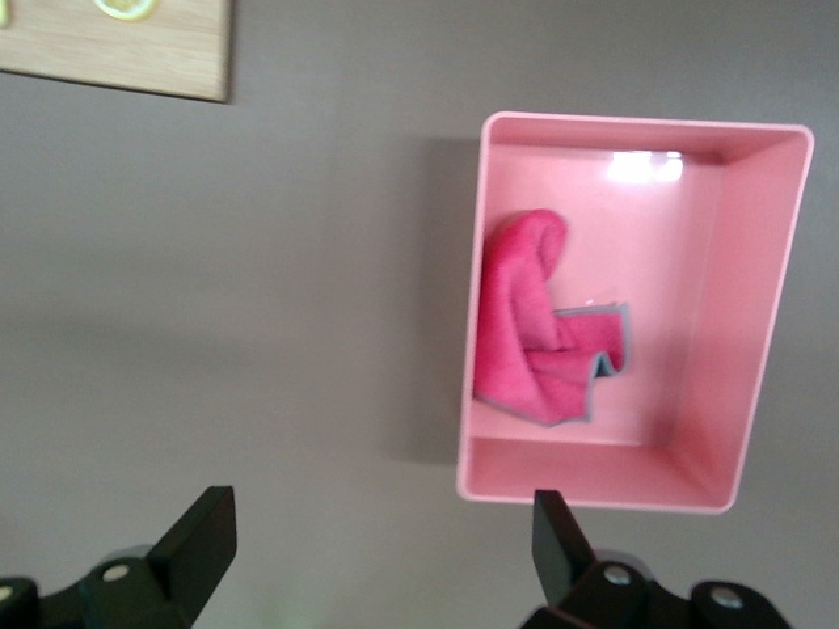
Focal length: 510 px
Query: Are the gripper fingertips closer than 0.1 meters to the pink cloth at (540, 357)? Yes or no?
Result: no
